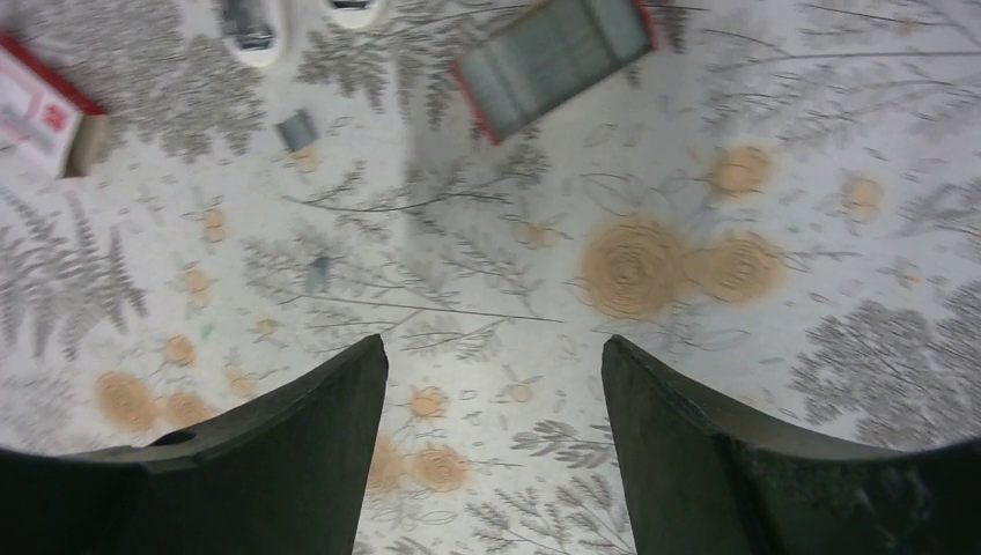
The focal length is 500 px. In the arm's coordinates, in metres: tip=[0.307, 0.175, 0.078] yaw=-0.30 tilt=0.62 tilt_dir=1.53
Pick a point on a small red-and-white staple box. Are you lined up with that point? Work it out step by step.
Small red-and-white staple box: pixel (52, 121)
Spot straight below the gripper: (525, 278)
Offset right in the image: about -0.210 m
Offset up in the image: about 0.069 m
Image right, in the arm's axes = (cos(yaw), sin(yaw)) = (cos(-0.30), sin(-0.30)) = (0.955, -0.296)
Image up, in the arm's axes = (-sin(yaw), cos(yaw)) = (0.296, 0.955)
Move = offset right * image right + offset up * image up = -0.210 * (0.955, -0.296) + 0.069 * (0.296, 0.955) = (-0.180, 0.128) m
New position = tip + move = (0.307, 0.175) + (-0.180, 0.128) = (0.127, 0.303) m
Length of the move = sqrt((-0.180)^2 + 0.128^2) = 0.221 m
Lined up (within 0.02 m)? 0.221 >= 0.02, so no
